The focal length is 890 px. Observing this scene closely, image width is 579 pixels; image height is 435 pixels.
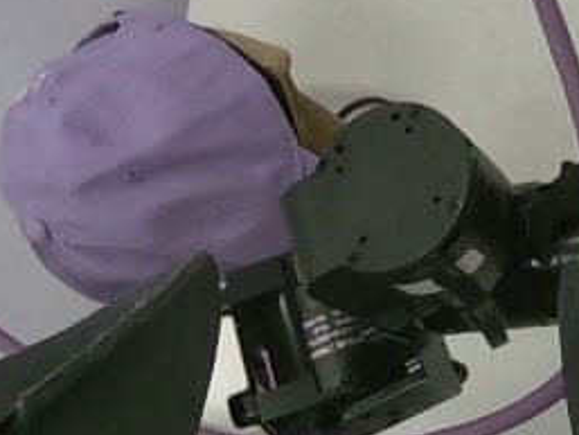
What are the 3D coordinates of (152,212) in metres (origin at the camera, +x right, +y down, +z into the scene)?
(-0.073, -0.003, 0.498)

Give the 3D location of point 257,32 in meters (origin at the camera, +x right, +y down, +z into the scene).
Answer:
(-0.027, -0.170, 0.817)

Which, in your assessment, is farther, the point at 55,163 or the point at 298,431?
the point at 55,163

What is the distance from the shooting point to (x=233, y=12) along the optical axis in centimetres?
86.0

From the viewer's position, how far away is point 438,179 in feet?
0.883

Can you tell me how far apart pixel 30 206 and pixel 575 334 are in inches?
16.84

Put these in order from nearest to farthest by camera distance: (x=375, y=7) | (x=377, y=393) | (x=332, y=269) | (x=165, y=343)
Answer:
(x=165, y=343)
(x=332, y=269)
(x=377, y=393)
(x=375, y=7)

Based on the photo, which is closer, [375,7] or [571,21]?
[571,21]

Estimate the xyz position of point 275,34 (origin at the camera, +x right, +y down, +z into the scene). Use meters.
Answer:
(-0.010, -0.163, 0.792)

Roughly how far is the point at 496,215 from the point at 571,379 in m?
0.155

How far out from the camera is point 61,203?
500 mm

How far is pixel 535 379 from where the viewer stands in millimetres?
521

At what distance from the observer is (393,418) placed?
36.1 cm

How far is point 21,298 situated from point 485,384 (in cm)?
54.9

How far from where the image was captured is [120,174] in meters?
0.493

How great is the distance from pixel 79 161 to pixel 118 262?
6.1 centimetres

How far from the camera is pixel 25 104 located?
1.737ft

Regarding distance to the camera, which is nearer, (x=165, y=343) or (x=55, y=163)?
(x=165, y=343)

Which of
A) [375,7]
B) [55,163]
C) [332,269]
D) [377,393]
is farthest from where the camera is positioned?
[375,7]

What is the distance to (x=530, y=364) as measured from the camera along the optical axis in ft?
1.722

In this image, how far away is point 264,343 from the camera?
1.175 ft

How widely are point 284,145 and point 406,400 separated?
21.0 cm

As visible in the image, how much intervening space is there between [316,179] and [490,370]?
301 mm
